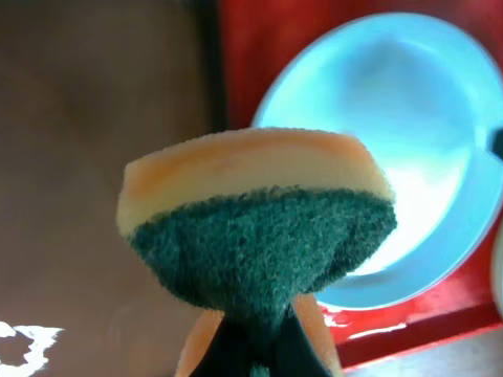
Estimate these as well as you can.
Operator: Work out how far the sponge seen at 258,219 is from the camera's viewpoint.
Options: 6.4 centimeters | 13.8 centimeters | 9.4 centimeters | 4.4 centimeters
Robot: 6.4 centimeters
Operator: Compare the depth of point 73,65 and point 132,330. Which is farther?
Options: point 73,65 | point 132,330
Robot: point 132,330
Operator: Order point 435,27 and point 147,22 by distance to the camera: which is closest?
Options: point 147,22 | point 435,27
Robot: point 147,22
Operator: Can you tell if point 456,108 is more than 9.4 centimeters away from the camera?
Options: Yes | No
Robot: Yes
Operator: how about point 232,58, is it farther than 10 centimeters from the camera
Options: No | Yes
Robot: Yes
